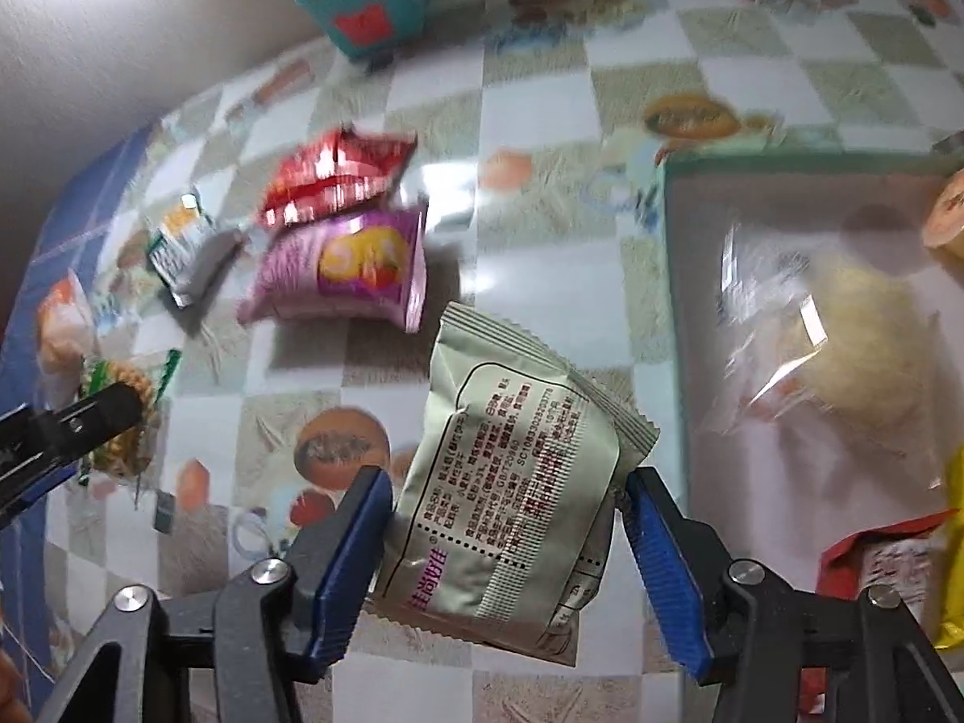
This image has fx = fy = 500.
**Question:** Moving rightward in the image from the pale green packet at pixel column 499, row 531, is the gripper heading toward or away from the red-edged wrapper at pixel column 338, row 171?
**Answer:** away from

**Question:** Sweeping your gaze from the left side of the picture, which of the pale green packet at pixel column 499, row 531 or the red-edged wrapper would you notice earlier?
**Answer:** the red-edged wrapper

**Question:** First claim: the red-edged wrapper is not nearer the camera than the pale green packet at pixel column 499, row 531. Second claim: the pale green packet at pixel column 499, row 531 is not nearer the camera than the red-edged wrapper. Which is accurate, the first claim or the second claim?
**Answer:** the first claim

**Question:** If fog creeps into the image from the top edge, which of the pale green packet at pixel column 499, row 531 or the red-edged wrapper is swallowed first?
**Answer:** the red-edged wrapper

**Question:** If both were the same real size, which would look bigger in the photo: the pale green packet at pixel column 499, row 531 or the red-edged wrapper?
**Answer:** the pale green packet

